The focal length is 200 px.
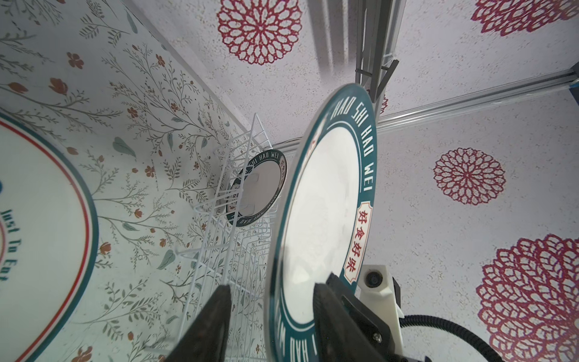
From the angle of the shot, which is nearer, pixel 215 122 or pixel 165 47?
pixel 165 47

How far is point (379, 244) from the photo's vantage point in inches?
26.02

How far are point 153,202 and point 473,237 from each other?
0.820 m

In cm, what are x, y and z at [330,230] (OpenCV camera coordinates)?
(5.0, 4.1, 17.5)

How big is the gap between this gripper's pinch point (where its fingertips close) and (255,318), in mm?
511

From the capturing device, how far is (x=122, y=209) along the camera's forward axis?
0.256 m

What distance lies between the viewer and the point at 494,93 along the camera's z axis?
63.1cm

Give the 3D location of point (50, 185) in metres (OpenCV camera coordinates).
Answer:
(-0.207, 0.005, 0.189)

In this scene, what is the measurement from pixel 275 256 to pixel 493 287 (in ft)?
2.580

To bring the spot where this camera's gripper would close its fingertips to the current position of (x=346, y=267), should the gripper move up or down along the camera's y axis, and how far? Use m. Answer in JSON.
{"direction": "down", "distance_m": 0.030}

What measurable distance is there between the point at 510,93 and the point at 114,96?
3.335ft

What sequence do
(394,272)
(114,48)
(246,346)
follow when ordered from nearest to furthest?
(114,48)
(246,346)
(394,272)

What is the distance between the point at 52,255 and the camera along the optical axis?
18.5 centimetres

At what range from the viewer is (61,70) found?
0.220 m

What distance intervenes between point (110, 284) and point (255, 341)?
0.403 meters

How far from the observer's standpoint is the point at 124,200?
26.0cm

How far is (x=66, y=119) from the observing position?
0.217m

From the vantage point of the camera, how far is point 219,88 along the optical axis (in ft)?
1.788

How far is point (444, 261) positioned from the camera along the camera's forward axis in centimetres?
59.3

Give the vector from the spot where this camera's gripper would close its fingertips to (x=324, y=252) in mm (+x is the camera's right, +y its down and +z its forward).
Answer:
(44, 6, 74)

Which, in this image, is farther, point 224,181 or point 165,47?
point 224,181

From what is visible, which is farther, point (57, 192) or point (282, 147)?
point (282, 147)

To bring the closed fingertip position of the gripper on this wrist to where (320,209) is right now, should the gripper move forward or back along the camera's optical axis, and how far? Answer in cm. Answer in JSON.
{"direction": "forward", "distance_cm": 6.4}

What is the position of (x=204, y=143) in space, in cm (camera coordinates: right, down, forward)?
(-14.9, -7.5, 44.4)

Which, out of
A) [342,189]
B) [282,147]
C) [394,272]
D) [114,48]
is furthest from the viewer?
[282,147]

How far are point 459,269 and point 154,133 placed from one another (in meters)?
0.826

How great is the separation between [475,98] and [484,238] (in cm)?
40.5
